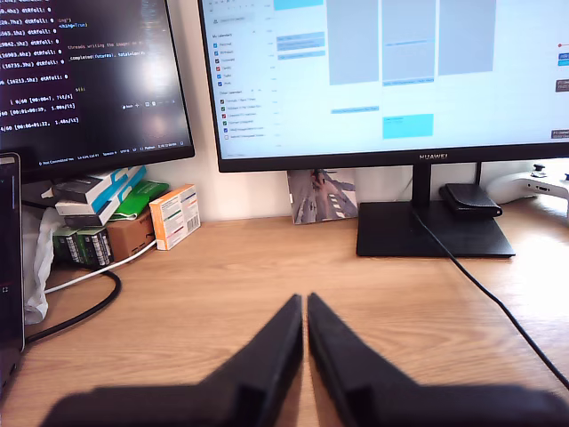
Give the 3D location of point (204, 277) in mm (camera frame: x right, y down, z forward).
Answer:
(-112, 89, 541)

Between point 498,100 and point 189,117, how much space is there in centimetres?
46.4

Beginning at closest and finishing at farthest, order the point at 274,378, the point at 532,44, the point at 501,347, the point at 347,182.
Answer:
the point at 274,378 < the point at 501,347 < the point at 532,44 < the point at 347,182

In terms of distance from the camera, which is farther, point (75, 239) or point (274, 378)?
point (75, 239)

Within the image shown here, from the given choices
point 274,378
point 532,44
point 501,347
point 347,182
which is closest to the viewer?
point 274,378

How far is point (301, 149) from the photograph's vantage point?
21.88 inches

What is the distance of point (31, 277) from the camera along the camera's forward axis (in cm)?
49.6

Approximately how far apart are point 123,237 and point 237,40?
0.323 metres

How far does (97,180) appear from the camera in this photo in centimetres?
58.7

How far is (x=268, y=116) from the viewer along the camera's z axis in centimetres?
54.7

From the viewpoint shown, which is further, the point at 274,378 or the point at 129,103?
the point at 129,103

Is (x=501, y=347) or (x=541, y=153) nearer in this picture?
(x=501, y=347)

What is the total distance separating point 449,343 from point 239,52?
1.378 feet

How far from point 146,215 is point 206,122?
0.607 feet

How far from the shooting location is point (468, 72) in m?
0.494

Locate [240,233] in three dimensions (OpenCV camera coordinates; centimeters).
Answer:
(-7.8, 3.6, 66.2)

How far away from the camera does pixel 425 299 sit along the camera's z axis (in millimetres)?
438

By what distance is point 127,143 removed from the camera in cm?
60.3

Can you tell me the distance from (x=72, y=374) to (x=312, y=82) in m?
0.427

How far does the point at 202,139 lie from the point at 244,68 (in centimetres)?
19.4

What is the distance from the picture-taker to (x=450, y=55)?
491 mm

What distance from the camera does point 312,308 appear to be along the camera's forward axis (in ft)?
0.395

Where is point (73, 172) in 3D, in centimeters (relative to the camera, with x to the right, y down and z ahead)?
(-30.5, -5.7, 57.7)
